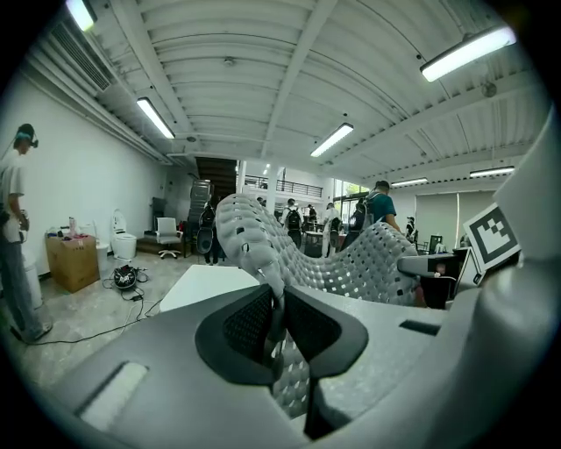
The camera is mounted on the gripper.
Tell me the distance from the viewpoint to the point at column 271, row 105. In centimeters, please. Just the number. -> 165
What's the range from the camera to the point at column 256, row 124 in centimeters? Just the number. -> 216
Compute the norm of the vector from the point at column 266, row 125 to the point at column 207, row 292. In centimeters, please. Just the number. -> 273
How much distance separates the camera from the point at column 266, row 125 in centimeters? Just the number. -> 219
